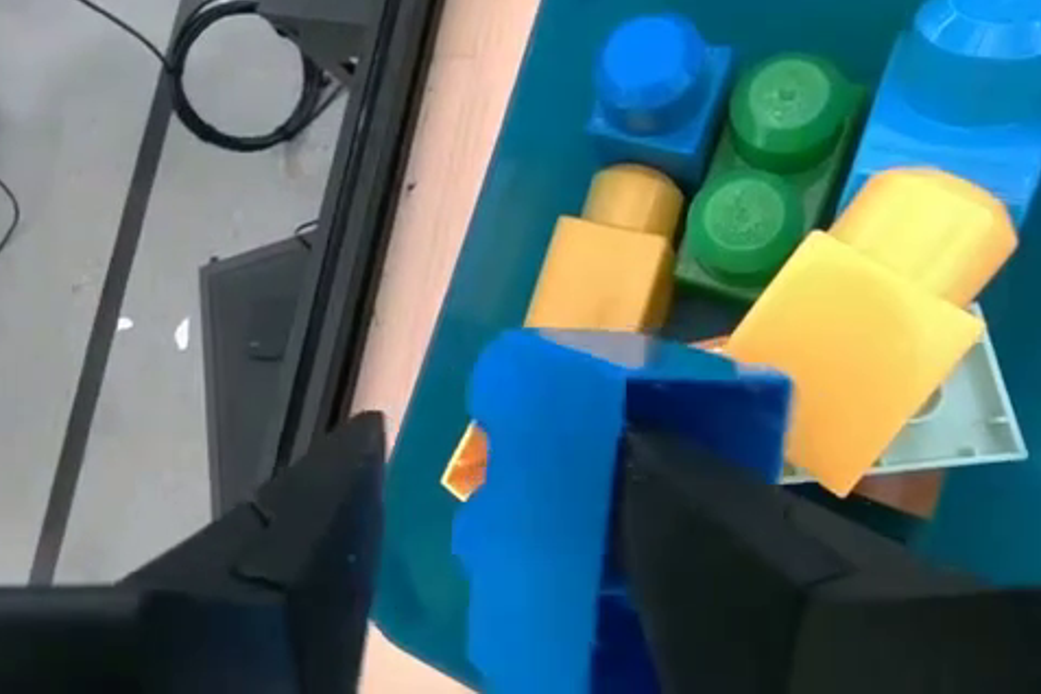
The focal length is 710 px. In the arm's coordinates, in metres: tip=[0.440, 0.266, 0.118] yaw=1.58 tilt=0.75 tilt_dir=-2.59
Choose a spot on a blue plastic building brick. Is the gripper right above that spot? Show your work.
Blue plastic building brick: at (594, 481)
Going straight down, the gripper lands at: (489, 432)
Gap right in the image: about 0.017 m
Gap up in the image: about -0.008 m
Image right, in the arm's axes = (cos(yaw), sin(yaw)) = (cos(1.58), sin(1.58)) = (-0.009, 1.000)
Image up, in the arm's axes = (-sin(yaw), cos(yaw)) = (-1.000, -0.009)
Move = gap right * image right + gap up * image up = 0.017 * (-0.009, 1.000) + (-0.008) * (-1.000, -0.009) = (0.008, 0.017) m
New position = tip + move = (0.440, 0.266) + (0.008, 0.017) = (0.448, 0.283) m
Distance to move = sqrt(0.008^2 + 0.017^2) = 0.019 m
Lined up (within 0.02 m)? 0.019 < 0.02, so yes
